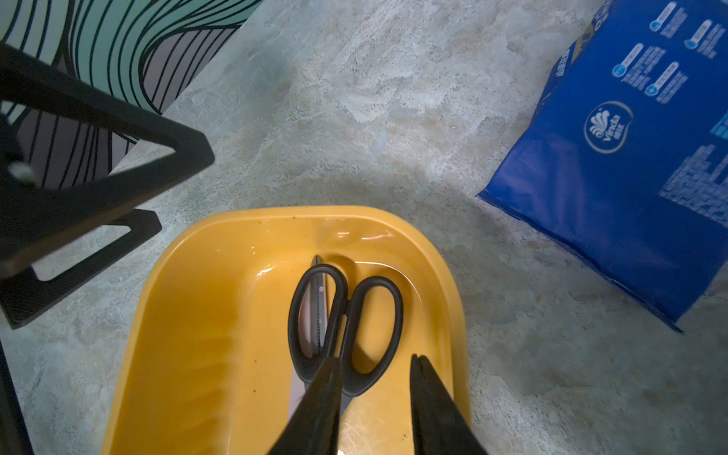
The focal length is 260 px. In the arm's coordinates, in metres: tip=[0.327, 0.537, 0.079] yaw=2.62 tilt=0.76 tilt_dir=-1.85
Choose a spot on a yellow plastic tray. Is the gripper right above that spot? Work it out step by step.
Yellow plastic tray: at (189, 314)
Where the gripper would land: (389, 346)
Gap right in the picture: about -0.115 m
Gap up in the picture: about 0.015 m
Picture right, in the arm's axes = (cos(yaw), sin(yaw)) = (cos(2.62), sin(2.62)) = (-0.867, 0.498)
Picture up, in the arm's axes = (-sin(yaw), cos(yaw)) = (-0.498, -0.867)
Move = gap right * picture right + gap up * picture up = -0.115 * (-0.867, 0.498) + 0.015 * (-0.498, -0.867) = (0.092, -0.070) m
Target = tip + move = (0.327, 0.537) + (0.092, -0.070) = (0.419, 0.467) m
Length of the move = sqrt(0.092^2 + (-0.070)^2) = 0.116 m
Lined up (within 0.02 m)? 0.116 >= 0.02, so no
